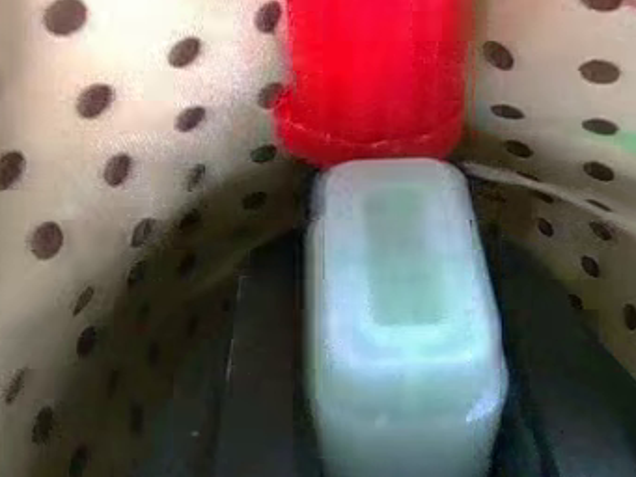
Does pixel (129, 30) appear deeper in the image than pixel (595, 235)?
No
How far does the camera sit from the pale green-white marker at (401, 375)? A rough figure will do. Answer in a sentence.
I'd say 6 cm.
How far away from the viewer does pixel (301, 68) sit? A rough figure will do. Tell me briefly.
About 7 cm from the camera.
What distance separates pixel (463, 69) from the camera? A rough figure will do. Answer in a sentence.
The camera is 7 cm from pixel (463, 69).
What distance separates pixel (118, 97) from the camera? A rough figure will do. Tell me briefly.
Depth: 7 cm.
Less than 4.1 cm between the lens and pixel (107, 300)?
No
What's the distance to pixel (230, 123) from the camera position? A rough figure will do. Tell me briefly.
Roughly 8 cm.
